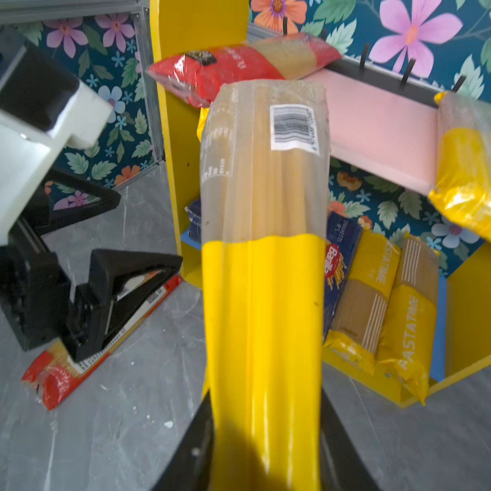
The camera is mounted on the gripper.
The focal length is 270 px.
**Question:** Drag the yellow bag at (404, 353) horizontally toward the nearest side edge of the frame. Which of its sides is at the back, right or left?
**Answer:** left

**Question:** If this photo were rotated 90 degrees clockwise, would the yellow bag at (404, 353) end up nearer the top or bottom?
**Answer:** bottom

